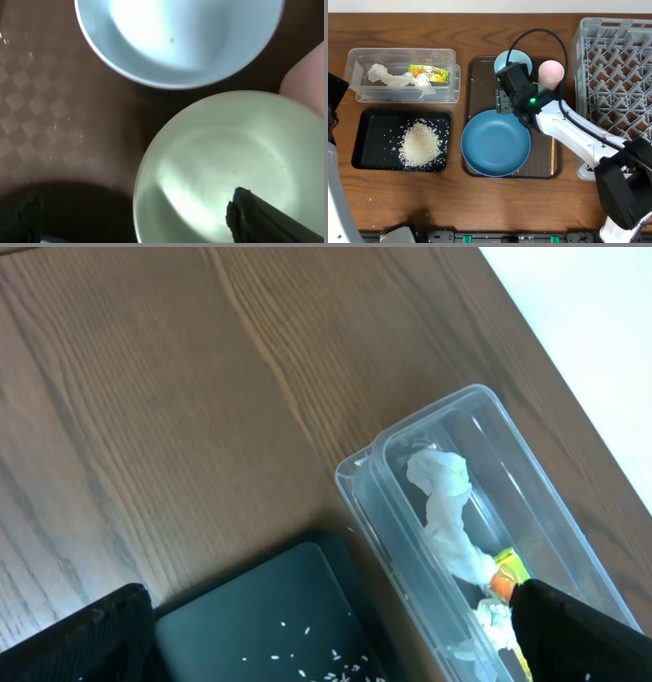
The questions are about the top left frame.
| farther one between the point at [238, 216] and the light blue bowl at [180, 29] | The light blue bowl at [180, 29]. |
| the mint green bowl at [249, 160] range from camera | 177 mm. |
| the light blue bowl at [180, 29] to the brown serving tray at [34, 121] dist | 129 mm. |
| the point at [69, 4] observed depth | 190 mm. |
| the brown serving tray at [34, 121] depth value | 176 mm. |
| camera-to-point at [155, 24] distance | 187 mm. |
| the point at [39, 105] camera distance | 178 mm. |
